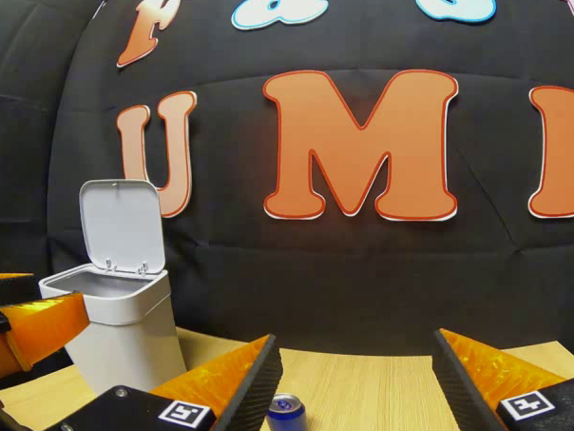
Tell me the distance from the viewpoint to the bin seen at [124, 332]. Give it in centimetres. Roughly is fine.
Looks like 41 centimetres.
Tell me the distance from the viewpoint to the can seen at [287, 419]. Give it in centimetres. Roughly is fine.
Looks like 35 centimetres.
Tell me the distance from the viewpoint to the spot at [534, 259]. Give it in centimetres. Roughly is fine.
Looks like 48 centimetres.
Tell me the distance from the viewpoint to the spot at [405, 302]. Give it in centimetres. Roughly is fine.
Looks like 59 centimetres.
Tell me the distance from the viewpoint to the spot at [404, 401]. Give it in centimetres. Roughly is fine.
Looks like 46 centimetres.
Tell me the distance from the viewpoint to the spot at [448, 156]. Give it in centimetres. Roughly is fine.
Looks like 50 centimetres.
